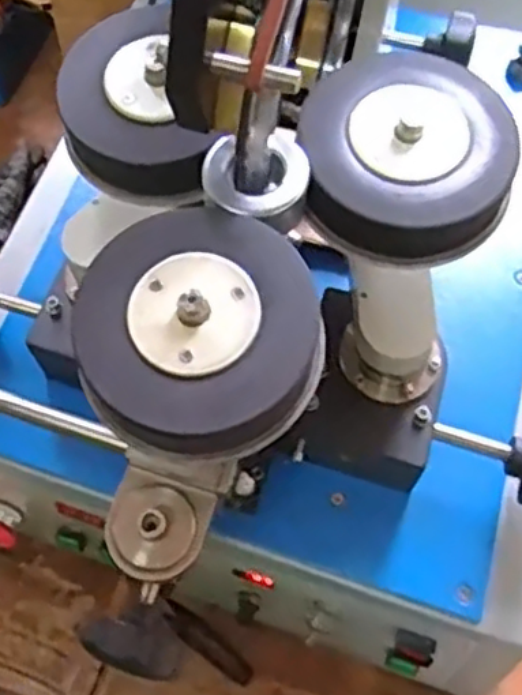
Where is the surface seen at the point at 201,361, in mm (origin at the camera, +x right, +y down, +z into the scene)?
(-32, 7, 434)

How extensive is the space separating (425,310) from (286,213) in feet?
0.415

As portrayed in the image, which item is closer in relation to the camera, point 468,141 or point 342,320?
point 468,141

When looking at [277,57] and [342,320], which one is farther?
[342,320]

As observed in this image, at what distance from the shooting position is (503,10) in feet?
3.033

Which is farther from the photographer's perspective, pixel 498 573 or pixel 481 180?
pixel 498 573

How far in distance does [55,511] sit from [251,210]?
13.62 inches

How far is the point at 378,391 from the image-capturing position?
1.973 feet

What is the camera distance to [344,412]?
63.8 centimetres

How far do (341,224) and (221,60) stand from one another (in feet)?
0.421

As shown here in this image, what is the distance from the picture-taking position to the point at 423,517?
0.626 m

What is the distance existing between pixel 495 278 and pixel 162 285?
0.358 m

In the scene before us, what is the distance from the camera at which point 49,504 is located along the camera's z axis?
2.242 ft

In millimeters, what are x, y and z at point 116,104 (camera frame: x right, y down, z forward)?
(-91, -153, 503)

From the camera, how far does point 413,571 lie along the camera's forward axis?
2.014ft

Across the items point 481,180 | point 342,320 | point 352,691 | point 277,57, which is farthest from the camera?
point 352,691

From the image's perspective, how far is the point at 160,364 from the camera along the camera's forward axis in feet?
1.428

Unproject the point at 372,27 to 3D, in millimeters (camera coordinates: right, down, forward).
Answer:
(91, -259, 648)

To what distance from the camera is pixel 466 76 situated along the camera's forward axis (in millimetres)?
509

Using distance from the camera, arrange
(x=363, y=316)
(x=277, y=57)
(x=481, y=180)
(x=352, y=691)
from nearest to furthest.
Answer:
(x=277, y=57)
(x=481, y=180)
(x=363, y=316)
(x=352, y=691)

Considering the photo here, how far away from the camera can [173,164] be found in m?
0.496

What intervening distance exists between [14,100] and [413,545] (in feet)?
2.709
